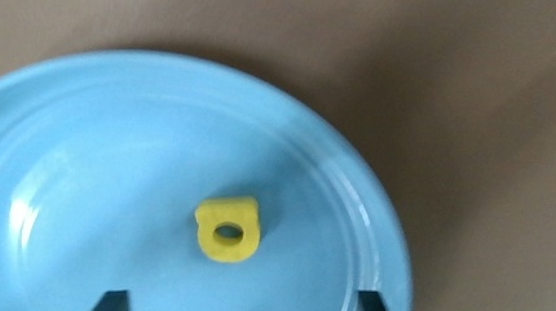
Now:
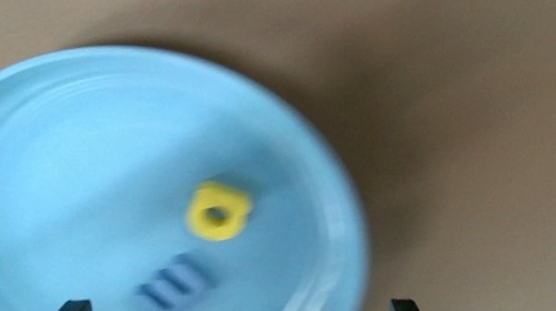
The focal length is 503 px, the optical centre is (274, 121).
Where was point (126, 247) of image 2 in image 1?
[135, 281]
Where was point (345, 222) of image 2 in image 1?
[376, 225]
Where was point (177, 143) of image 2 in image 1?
[178, 157]
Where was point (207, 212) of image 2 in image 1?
[219, 231]
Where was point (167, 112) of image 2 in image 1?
[162, 123]
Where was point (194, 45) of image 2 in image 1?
[184, 46]
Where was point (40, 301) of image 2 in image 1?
out of view
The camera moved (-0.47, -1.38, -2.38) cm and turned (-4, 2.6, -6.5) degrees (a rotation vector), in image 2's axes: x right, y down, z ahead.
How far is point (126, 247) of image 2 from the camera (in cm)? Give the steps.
Match in image 1: (135, 281)
Lens distortion: small
With the camera's turn undone = (135, 281) rotated by (4, -2.6, 6.5) degrees = (98, 227)
Parallax in x = 98 − 126 = -28 px
Pixels from centre = 98 − 274 = -176 px
Depth = (focal length × move right − pixels from centre × move ahead) ÷ parallax = (503 × (-0.47) − (-176) × (-2.38)) ÷ (-28) = (-236.41 − 418.88) ÷ (-28) = -655.29 ÷ (-28) = 23.4 cm
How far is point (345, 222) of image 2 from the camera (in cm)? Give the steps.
Match in image 1: (376, 225)
Lens distortion: small
With the camera's turn undone = (376, 225) rotated by (4, -2.6, 6.5) degrees = (341, 198)
Parallax in y = 198 − 222 = -24 px
Pixels from centre = 198 − 121 = 77 px
Depth = (focal length × move down − pixels from centre × move ahead) ÷ parallax = (503 × (-1.38) − 77 × (-2.38)) ÷ (-24) = (-694.14 − (-183.26)) ÷ (-24) = -510.88 ÷ (-24) = 21.3 cm
